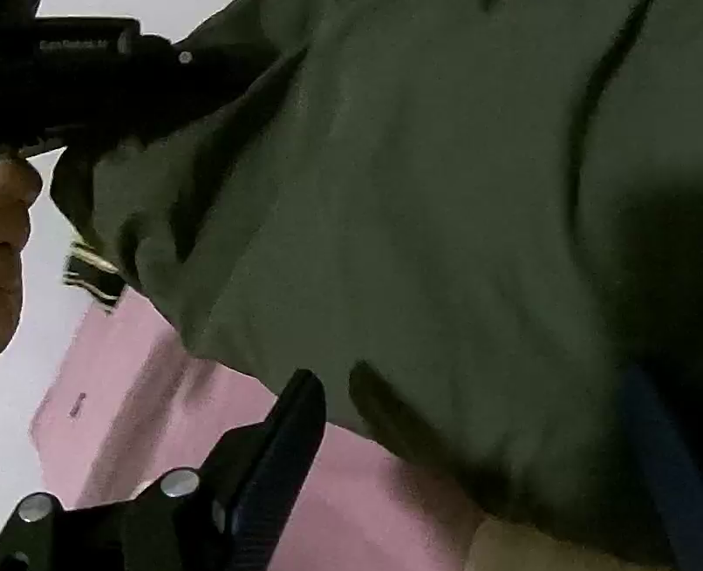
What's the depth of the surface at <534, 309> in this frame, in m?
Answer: 0.115 m
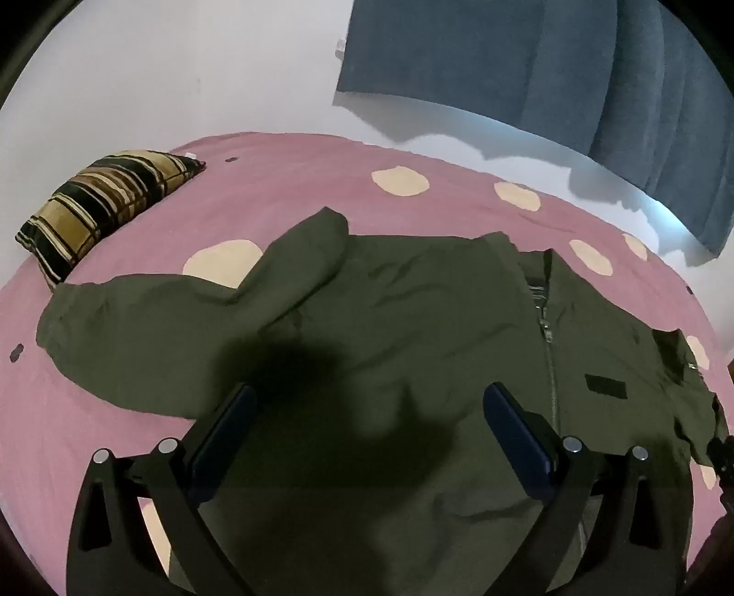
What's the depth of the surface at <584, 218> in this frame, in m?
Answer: 0.491 m
